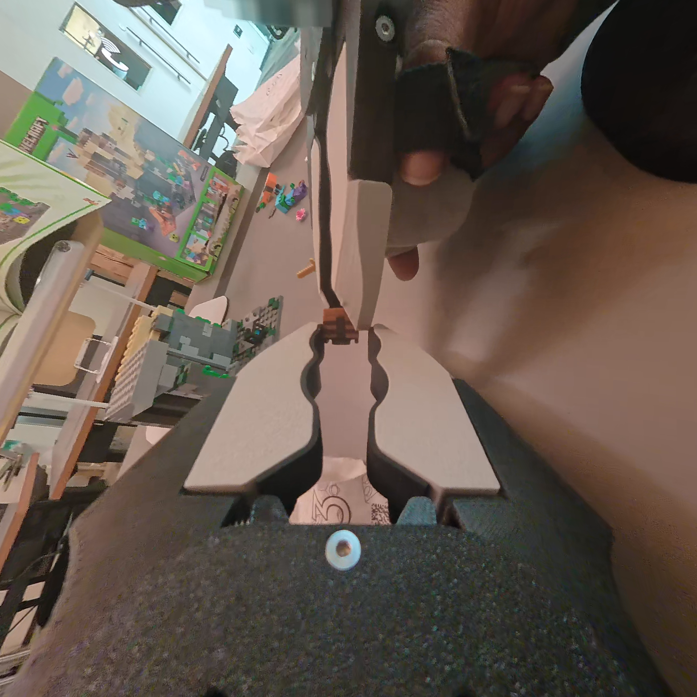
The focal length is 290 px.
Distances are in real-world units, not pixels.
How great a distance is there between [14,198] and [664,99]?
497 millimetres

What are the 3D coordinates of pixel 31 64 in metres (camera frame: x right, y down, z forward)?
(-3.355, -3.005, 3.097)

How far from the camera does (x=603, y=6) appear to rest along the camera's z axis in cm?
11.8

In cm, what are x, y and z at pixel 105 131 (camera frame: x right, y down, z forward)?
(-35.0, -31.2, 42.2)

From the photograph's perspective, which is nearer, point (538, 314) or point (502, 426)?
point (502, 426)

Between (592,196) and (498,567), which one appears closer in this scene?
(498,567)

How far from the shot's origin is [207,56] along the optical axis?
4181mm

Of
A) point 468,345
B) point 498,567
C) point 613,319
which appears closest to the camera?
point 498,567

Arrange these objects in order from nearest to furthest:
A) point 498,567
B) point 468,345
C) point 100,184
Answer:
1. point 498,567
2. point 468,345
3. point 100,184

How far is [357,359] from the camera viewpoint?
0.659 feet

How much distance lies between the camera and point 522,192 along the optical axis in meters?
0.156

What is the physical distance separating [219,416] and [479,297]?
13.5 cm

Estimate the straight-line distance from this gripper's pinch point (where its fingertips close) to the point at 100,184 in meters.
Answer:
0.499

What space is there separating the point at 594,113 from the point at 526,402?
0.139 meters

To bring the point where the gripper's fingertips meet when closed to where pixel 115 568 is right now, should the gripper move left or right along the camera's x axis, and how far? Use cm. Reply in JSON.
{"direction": "left", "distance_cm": 3.8}

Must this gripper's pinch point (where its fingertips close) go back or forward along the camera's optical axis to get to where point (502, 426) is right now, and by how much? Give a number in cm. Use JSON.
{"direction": "back", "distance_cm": 6.6}

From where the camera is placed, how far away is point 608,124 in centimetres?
12.9

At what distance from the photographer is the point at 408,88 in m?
0.091

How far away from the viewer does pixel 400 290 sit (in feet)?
0.636

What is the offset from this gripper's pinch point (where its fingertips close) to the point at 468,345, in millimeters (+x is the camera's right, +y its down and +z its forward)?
(63, 8, 6)

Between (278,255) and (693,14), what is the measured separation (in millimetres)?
317

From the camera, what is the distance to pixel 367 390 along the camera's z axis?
7.30 inches

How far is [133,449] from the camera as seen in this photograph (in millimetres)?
496

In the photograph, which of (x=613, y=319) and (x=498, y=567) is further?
(x=613, y=319)

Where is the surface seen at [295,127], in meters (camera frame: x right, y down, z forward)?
(-0.077, -0.321, 0.425)

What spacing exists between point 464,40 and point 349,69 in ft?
0.135

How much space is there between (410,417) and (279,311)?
9.39 inches
